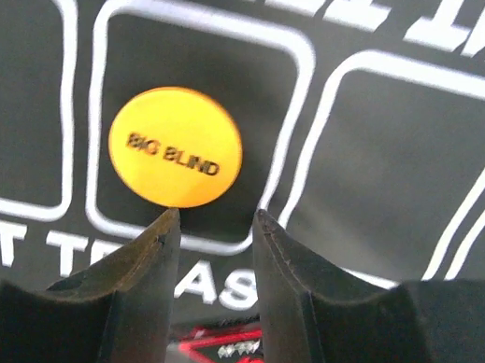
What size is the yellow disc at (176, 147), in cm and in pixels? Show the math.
Physical span ≈ 4.8 cm
Endpoints: (130, 101), (222, 193)
Apparent span = √((222 − 130)² + (193 − 101)²) = 130 px
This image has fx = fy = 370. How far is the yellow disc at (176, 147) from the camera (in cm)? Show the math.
Depth = focal length × physical span ÷ apparent span = 370 × 4.8 ÷ 130 = 13.7 cm
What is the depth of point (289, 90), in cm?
12.6
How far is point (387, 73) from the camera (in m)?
0.121
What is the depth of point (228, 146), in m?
0.131
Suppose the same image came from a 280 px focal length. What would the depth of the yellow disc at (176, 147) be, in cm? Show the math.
Depth = focal length × physical span ÷ apparent span = 280 × 4.8 ÷ 130 = 10.3 cm
